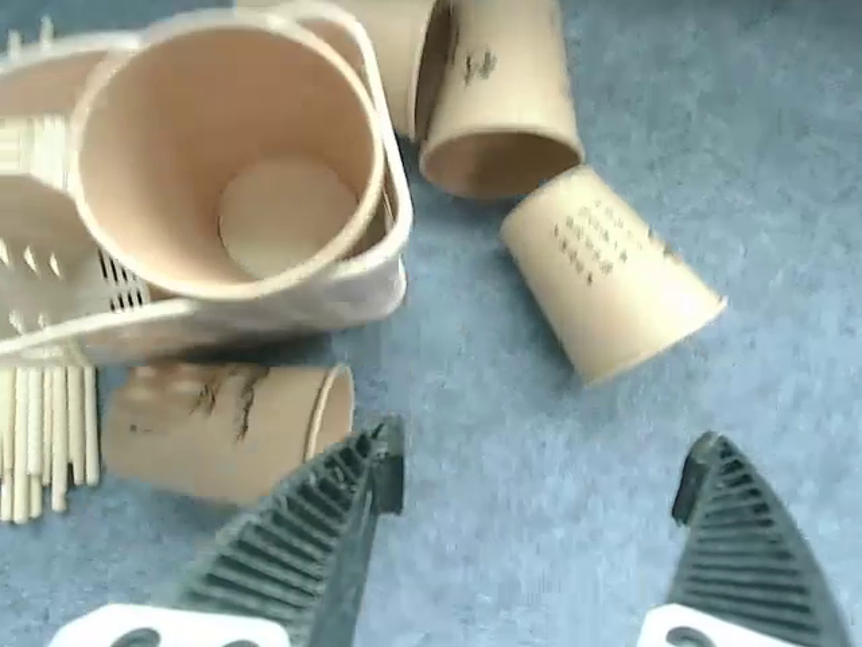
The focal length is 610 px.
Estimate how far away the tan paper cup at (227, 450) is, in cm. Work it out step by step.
Physical span ≈ 5.7 cm
Endpoints: (227, 500), (229, 364)
Span in pixels = sqrt((229 - 227)^2 + (500 - 364)^2) = 136 px
Distance = focal length * physical span / span in pixels = 610 * 5.7 / 136 = 25.6 cm
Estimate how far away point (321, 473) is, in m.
0.11
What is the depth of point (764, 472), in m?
0.31
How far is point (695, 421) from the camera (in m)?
0.31
